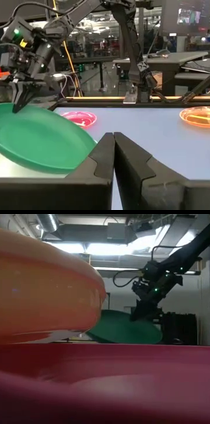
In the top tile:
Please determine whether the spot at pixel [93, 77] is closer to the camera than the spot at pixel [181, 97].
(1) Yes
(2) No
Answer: (2) No
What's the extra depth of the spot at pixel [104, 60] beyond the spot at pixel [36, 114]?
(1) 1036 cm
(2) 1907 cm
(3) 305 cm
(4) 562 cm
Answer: (3) 305 cm
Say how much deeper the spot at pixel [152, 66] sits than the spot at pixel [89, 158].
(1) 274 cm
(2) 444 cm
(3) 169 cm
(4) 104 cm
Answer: (4) 104 cm
